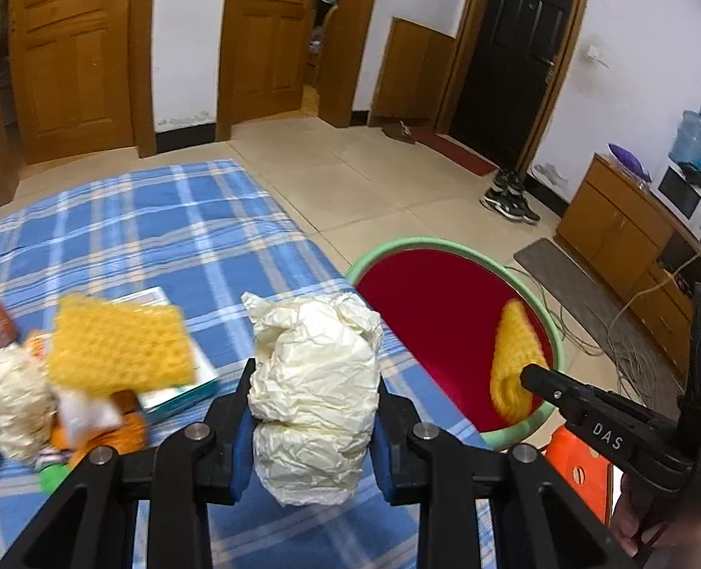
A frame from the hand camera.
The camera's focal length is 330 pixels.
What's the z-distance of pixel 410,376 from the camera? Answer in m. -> 0.232 m.
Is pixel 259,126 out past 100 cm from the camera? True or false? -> True.
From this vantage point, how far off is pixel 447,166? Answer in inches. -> 82.1 in.
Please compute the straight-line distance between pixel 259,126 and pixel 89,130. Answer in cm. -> 110.3 cm.
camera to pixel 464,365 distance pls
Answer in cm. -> 46.7 cm.
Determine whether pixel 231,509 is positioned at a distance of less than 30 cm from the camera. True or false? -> True.
